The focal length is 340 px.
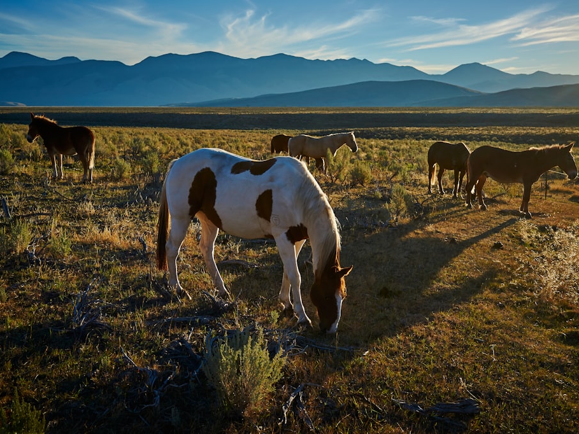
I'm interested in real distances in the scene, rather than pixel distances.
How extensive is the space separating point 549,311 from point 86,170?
42.2 ft

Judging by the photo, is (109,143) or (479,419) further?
(109,143)

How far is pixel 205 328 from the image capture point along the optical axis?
422 cm

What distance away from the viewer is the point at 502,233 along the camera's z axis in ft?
28.4

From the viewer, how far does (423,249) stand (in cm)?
750

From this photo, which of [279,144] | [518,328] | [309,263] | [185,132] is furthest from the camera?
[185,132]

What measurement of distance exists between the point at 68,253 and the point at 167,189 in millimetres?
2470

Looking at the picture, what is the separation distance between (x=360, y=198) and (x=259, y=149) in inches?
479

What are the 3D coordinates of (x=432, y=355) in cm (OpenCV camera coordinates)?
(172, 166, 410)

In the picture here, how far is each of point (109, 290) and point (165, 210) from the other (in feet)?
4.56

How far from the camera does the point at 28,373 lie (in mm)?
3304

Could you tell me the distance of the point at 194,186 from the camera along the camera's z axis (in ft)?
15.6

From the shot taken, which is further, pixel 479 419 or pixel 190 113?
pixel 190 113

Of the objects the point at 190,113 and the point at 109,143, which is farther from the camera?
the point at 190,113

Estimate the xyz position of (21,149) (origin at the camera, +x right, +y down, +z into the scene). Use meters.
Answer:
(-12.65, -3.21, 16.14)

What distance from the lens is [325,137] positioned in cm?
1714

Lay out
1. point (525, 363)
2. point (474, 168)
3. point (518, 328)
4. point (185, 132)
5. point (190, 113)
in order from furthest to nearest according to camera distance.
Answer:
point (190, 113) > point (185, 132) > point (474, 168) > point (518, 328) > point (525, 363)

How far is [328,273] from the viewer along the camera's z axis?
3.99 meters

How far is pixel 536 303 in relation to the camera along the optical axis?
17.6 ft

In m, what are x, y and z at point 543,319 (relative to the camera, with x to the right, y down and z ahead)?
(3.70, 1.49, 4.98)

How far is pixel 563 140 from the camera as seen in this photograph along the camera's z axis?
109ft

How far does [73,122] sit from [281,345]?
193ft

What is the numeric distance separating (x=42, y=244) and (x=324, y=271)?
5.23 m
